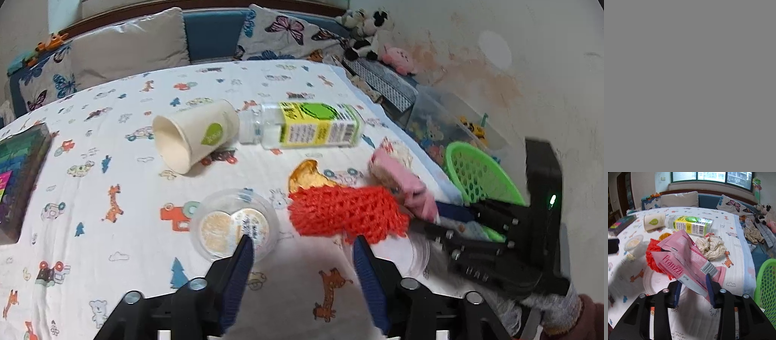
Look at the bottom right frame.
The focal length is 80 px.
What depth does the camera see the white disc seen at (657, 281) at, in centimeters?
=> 14.1 centimeters.
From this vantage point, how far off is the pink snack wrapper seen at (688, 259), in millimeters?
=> 112 millimeters.
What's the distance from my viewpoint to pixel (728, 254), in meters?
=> 0.185 meters.
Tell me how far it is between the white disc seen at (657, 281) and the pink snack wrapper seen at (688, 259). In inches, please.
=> 3.3 inches.
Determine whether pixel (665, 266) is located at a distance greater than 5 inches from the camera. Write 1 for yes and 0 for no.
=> 0
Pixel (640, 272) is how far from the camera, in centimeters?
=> 15.3 centimeters.
